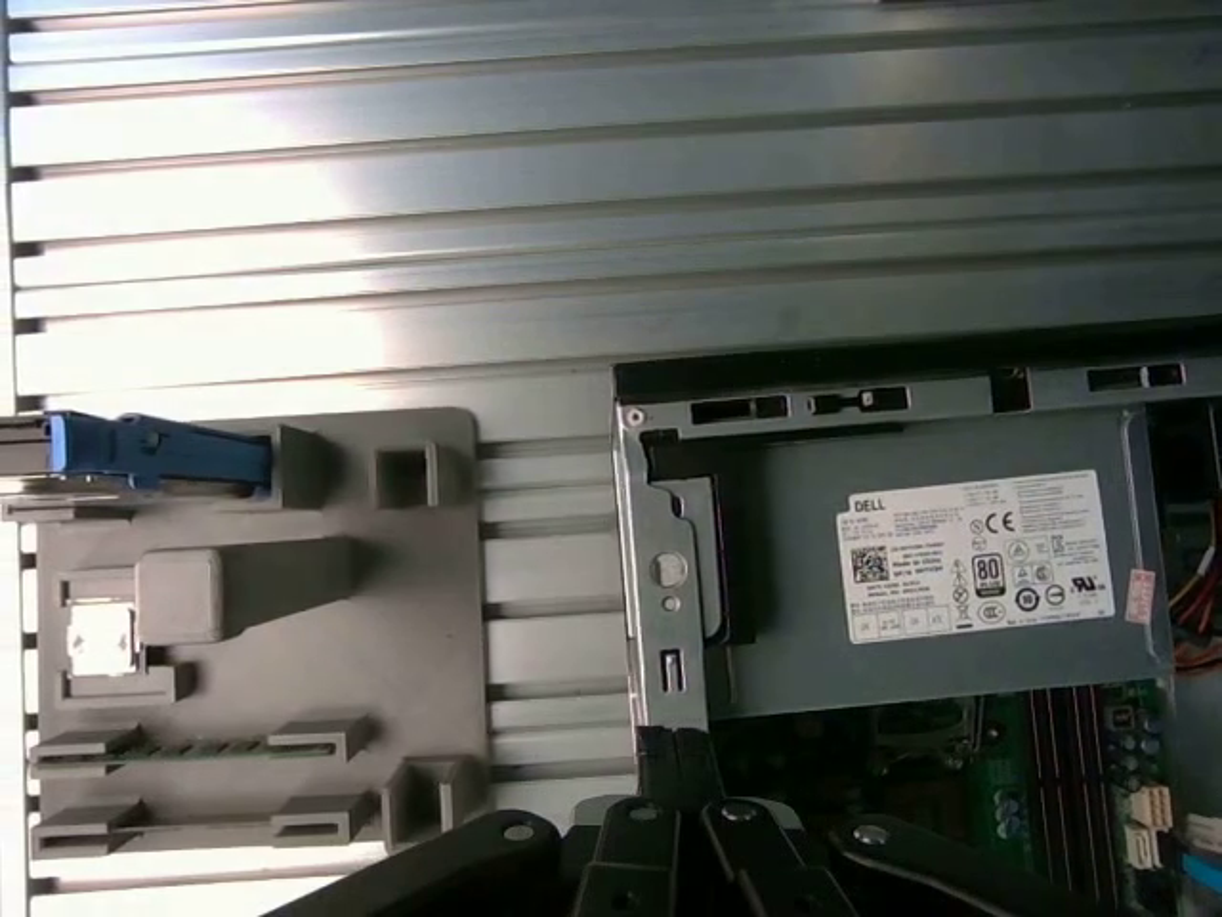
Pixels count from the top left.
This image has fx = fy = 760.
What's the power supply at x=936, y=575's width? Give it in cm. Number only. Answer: 7.8
